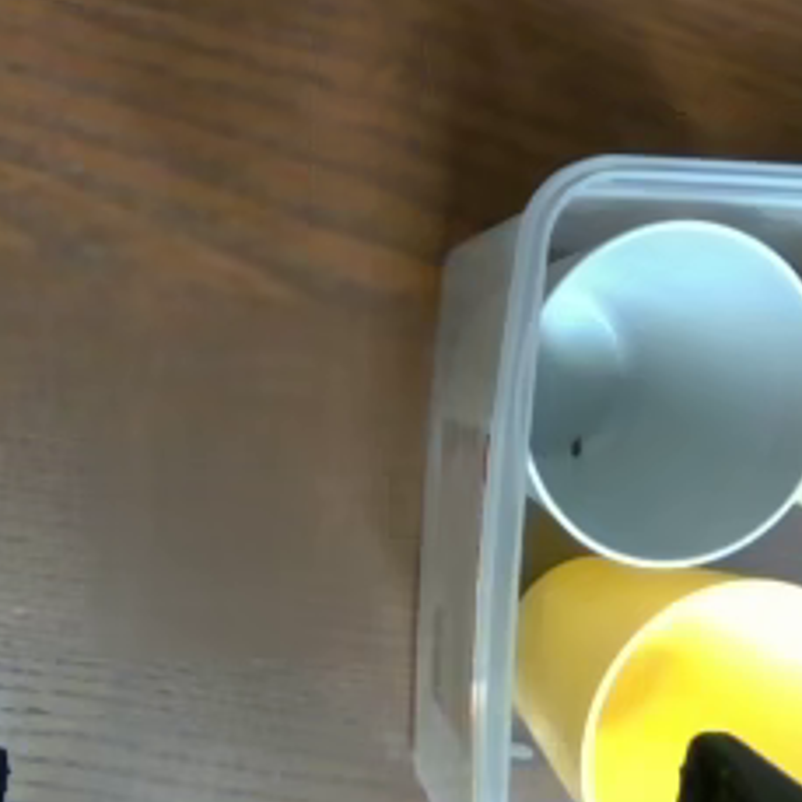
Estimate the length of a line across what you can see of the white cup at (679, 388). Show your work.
True span ~ 7.8 cm
Opposite edges: (679, 222), (679, 565)
Apparent span = 565 - 222 = 343 px
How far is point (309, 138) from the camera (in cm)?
32.5
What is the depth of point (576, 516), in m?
0.286
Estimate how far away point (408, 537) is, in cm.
33.8
